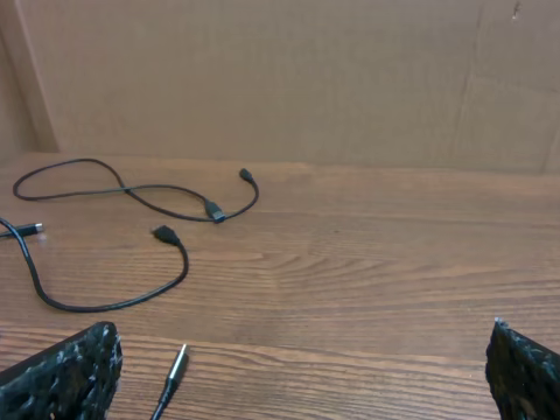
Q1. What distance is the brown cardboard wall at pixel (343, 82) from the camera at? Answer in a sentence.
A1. The distance from the camera to the brown cardboard wall at pixel (343, 82) is 55.9 centimeters.

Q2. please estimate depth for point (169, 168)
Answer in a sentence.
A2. Looking through the camera, point (169, 168) is about 62.2 centimeters away.

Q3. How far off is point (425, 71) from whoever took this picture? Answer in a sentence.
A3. From where the picture was taken, point (425, 71) is about 53.2 centimeters away.

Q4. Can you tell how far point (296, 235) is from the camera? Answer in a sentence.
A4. In this image, the depth of point (296, 235) is roughly 44.2 centimeters.

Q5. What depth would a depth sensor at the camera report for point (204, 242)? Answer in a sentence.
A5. The camera sees point (204, 242) at a depth of 43.7 centimeters.

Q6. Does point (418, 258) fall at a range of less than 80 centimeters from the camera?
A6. Yes

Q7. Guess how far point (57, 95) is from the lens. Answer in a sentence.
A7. From where the picture was taken, point (57, 95) is about 64.8 centimeters away.

